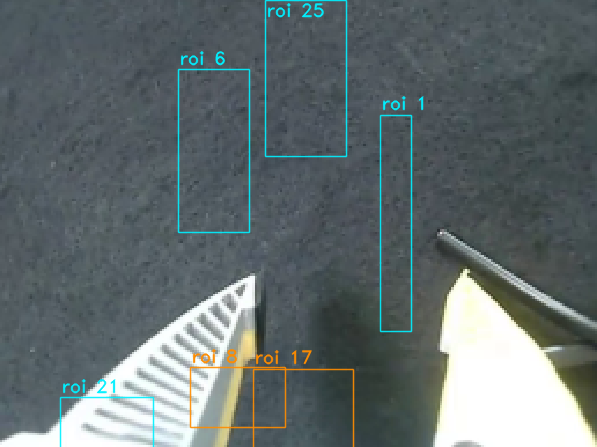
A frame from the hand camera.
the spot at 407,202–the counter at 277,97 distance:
1.9 in.
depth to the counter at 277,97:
5.7 in.
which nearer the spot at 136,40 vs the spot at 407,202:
The spot at 407,202.
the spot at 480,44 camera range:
5.2 in.
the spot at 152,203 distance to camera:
6.0 in.
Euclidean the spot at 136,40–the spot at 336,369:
4.6 in.
